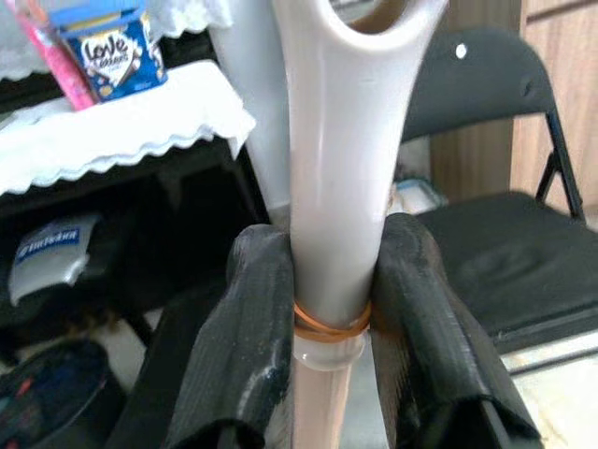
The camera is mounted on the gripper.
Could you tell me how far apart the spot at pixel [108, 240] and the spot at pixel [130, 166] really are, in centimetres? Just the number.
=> 22.8
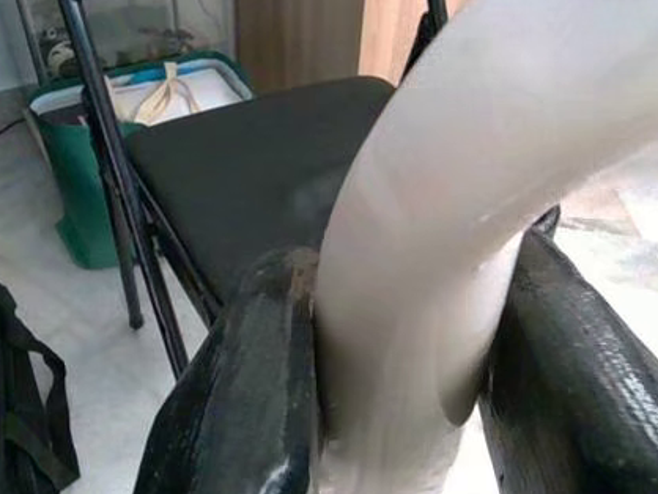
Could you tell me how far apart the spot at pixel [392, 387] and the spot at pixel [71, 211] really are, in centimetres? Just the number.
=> 106.9
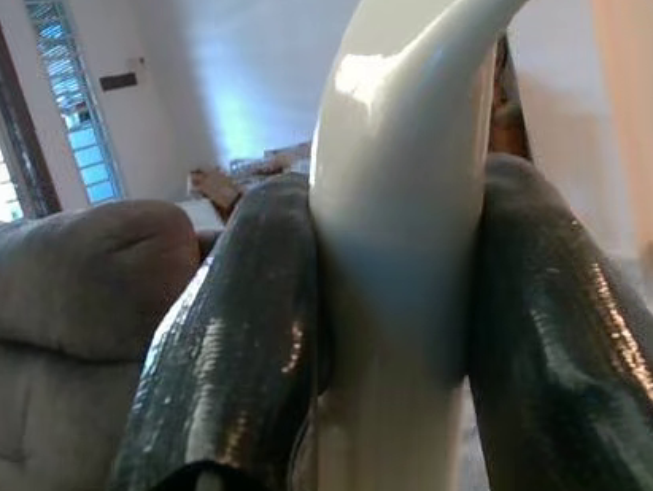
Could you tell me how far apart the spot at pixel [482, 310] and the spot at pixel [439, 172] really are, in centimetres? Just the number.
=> 1.6
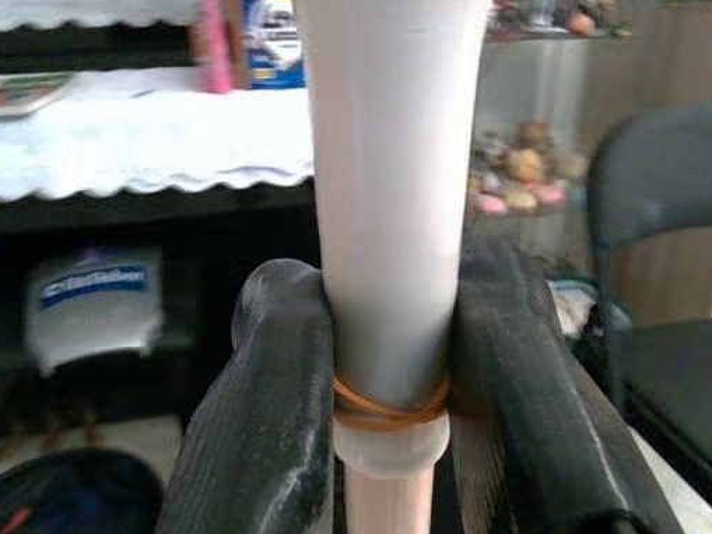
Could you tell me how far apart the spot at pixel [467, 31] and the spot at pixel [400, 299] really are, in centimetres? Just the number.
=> 3.5
